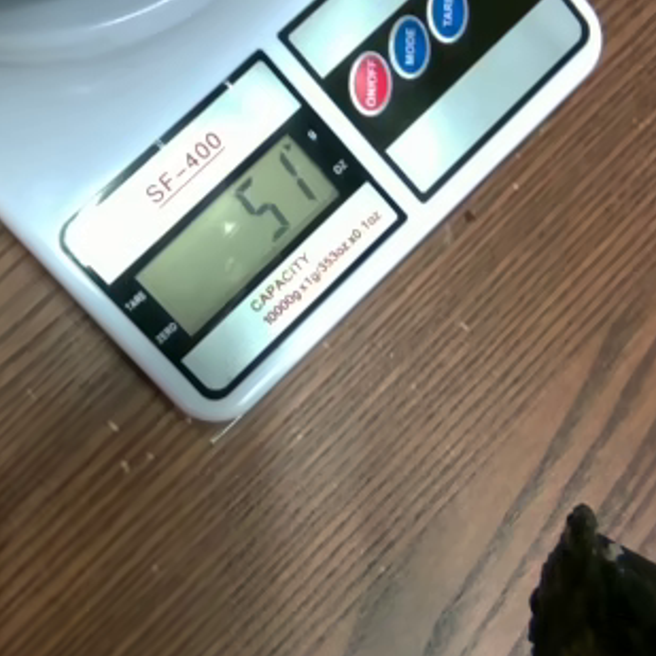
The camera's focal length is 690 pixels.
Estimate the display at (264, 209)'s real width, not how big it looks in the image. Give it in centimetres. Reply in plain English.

To fit around the display at (264, 209), the fingers should spread 2.0cm.

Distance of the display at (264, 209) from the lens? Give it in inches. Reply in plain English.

The depth of the display at (264, 209) is 6.6in.

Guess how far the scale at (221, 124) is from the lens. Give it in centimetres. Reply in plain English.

From the lens, the scale at (221, 124) is about 16.5cm away.

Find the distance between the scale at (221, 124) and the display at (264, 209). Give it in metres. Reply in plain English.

distance from the scale at (221, 124) to the display at (264, 209) is roughly 0.023m

